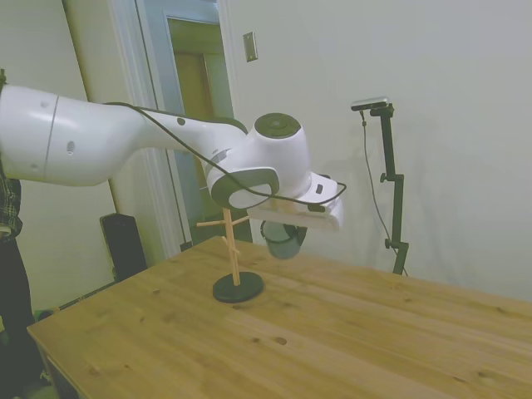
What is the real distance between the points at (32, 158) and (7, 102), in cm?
6.1
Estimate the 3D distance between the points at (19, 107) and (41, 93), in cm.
3.8
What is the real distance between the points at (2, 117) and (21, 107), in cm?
2.1
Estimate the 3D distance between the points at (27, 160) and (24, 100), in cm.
6.6
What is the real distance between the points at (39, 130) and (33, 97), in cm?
4.1
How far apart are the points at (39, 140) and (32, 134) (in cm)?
0.9
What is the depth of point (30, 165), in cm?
36.0
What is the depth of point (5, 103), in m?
0.342
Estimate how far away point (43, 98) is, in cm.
36.8
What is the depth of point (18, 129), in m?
0.343
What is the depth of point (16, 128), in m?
0.342
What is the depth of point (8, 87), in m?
0.358
